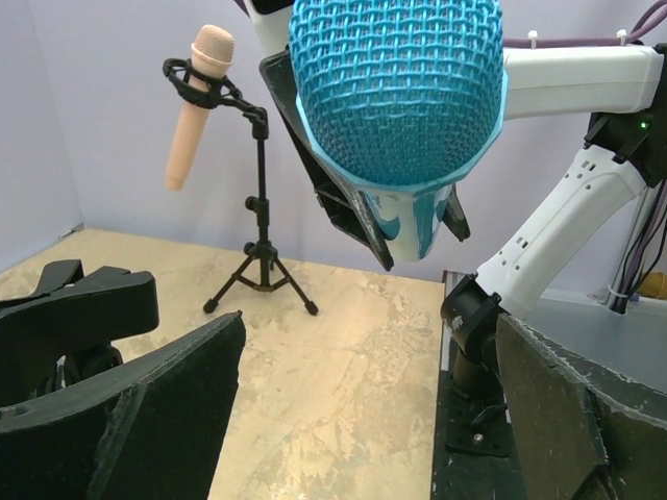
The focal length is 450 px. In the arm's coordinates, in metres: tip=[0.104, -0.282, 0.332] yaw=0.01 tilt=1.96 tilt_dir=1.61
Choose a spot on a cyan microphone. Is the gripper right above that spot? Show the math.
Cyan microphone: pixel (397, 61)
Where the gripper would land: below the picture
Error right in the picture ≈ 0.002 m
Error up in the picture ≈ -0.037 m, ignoring height (the point only appears above the landing spot because of the viewpoint)
Picture right, in the arm's axes = (cos(yaw), sin(yaw)) = (cos(0.01), sin(0.01)) = (1.000, 0.010)
Picture up, in the arm's axes = (-sin(yaw), cos(yaw)) = (-0.010, 1.000)
Move = error right × picture right + error up × picture up = 0.002 × (1.000, 0.010) + (-0.037) × (-0.010, 1.000) = (0.002, -0.037) m
Target = tip + move = (0.104, -0.282) + (0.002, -0.037) = (0.106, -0.319) m
Length of the move = √(0.002² + (-0.037)²) = 0.037 m
Lined up (within 0.02 m)? 0.037 ≥ 0.02, so no
